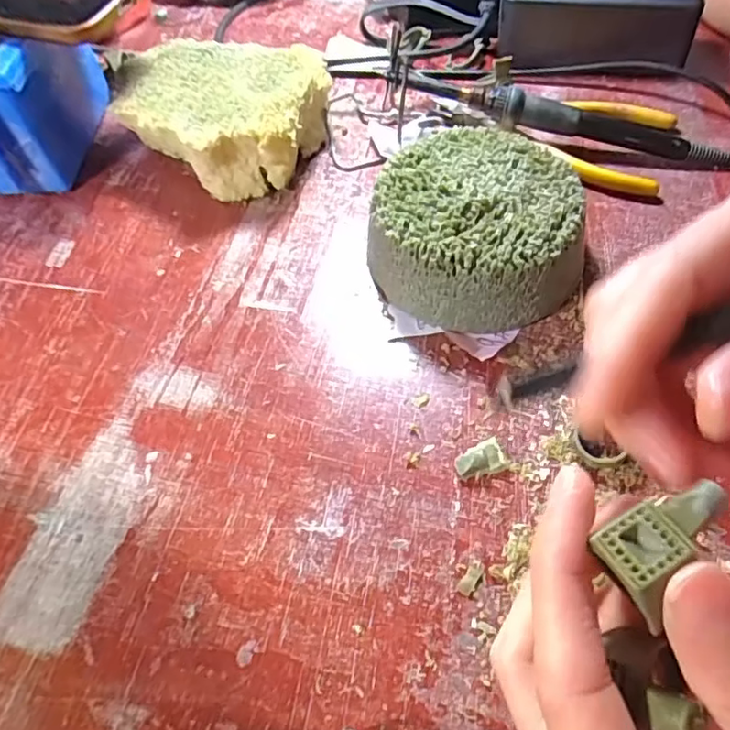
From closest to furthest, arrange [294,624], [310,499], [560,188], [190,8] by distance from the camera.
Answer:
[294,624] → [310,499] → [560,188] → [190,8]

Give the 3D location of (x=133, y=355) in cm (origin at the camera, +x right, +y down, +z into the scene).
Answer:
(-10.8, -0.5, 29.7)

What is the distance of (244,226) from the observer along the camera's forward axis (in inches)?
13.43

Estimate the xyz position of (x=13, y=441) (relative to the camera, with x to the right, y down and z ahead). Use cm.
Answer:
(-14.9, 3.3, 27.7)

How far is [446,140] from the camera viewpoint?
0.30 metres

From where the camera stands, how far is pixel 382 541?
0.759 ft

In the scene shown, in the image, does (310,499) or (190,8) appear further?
(190,8)

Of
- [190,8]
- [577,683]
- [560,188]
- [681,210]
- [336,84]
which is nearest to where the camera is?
[577,683]

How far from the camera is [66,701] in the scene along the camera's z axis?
21.5cm

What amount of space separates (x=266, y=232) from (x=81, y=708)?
22.9cm

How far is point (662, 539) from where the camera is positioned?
0.11m

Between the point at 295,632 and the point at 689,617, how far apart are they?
0.15 meters

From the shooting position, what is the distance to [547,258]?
10.08 inches

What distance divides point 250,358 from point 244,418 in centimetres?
3.2

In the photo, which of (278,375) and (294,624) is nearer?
(294,624)

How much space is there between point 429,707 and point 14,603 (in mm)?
156

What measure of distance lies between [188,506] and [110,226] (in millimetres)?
181

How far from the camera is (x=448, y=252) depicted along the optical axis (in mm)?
257

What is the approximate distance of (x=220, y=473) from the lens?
0.26m

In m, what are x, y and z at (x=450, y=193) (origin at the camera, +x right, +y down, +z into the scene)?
(0.041, -0.081, 0.274)

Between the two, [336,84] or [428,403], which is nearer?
[428,403]

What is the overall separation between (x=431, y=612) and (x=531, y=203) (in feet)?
0.60

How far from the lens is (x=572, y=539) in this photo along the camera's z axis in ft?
0.39
